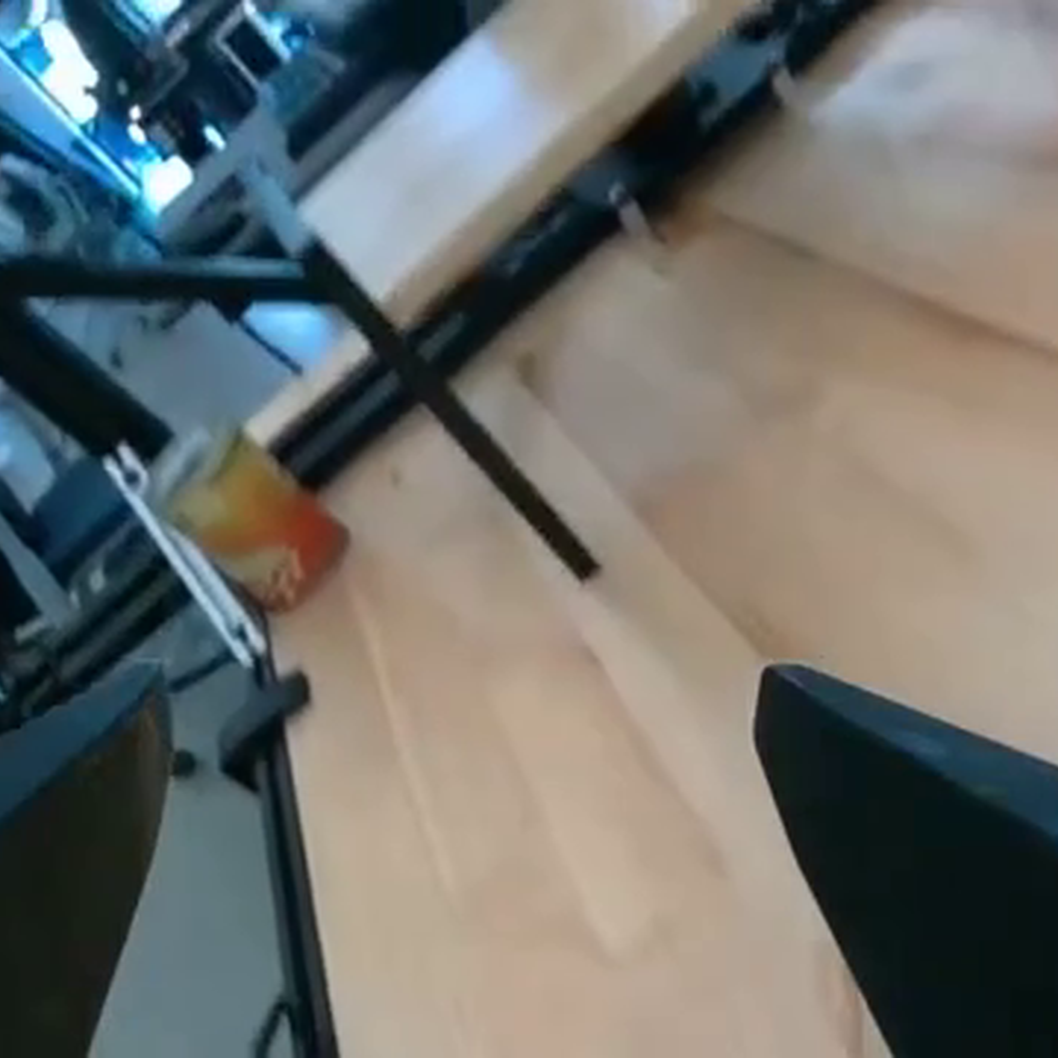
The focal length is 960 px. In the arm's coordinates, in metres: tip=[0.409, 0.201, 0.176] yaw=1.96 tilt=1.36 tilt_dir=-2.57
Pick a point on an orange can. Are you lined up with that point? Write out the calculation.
Orange can: pixel (251, 515)
Going straight down, the gripper lands: below the picture
Gap right in the picture: about -0.203 m
Gap up in the picture: about 0.335 m
Picture right, in the arm's axes = (cos(yaw), sin(yaw)) = (cos(1.96), sin(1.96)) = (-0.379, 0.925)
Picture up, in the arm's axes = (-sin(yaw), cos(yaw)) = (-0.925, -0.379)
Move = gap right * picture right + gap up * picture up = -0.203 * (-0.379, 0.925) + 0.335 * (-0.925, -0.379) = (-0.233, -0.315) m
New position = tip + move = (0.409, 0.201) + (-0.233, -0.315) = (0.176, -0.114) m
Length of the move = sqrt((-0.233)^2 + (-0.315)^2) = 0.392 m
Lined up (within 0.02 m)? 0.392 >= 0.02, so no
